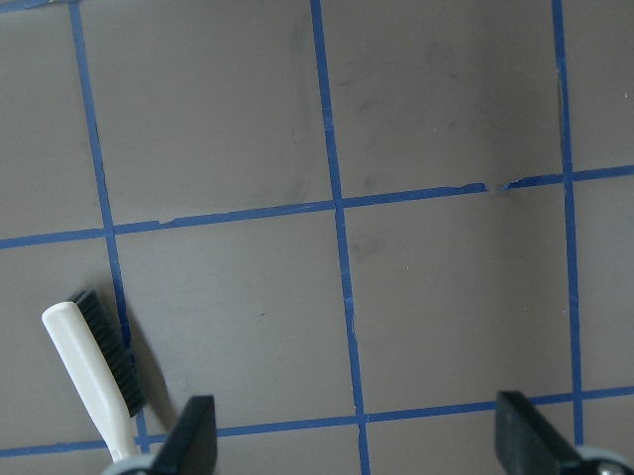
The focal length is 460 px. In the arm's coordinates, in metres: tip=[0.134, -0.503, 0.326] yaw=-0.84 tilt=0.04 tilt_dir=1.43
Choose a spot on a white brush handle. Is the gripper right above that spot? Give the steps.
White brush handle: pixel (77, 348)
Spot straight below the gripper: (340, 273)
Gap right in the picture ≈ -0.256 m
Gap up in the picture ≈ -0.063 m
Picture right, in the arm's axes = (cos(yaw), sin(yaw)) = (cos(-0.84), sin(-0.84)) = (0.667, -0.745)
Picture up, in the arm's axes = (-sin(yaw), cos(yaw)) = (0.745, 0.667)
Move = gap right × picture right + gap up × picture up = -0.256 × (0.667, -0.745) + (-0.063) × (0.745, 0.667) = (-0.218, 0.149) m
New position = tip + move = (0.134, -0.503) + (-0.218, 0.149) = (-0.084, -0.354) m
Distance to move = √((-0.218)² + 0.149²) = 0.264 m
Lined up (within 0.02 m)? 0.264 ≥ 0.02, so no
